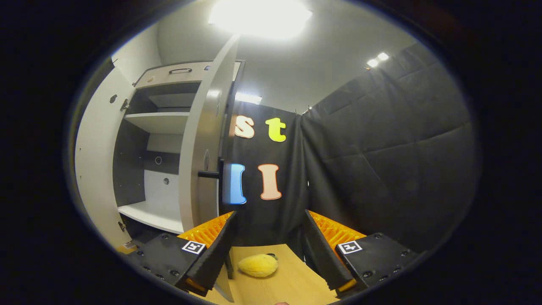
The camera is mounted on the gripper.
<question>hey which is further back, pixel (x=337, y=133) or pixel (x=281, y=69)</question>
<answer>pixel (x=281, y=69)</answer>
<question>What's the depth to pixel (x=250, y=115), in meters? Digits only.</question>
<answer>1.111</answer>
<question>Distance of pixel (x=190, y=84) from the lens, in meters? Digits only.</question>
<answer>0.442</answer>
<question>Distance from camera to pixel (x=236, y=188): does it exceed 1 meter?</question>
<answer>no</answer>
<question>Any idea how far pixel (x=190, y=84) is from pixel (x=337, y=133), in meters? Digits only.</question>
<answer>0.944</answer>
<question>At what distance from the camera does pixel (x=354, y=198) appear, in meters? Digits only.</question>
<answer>0.666</answer>
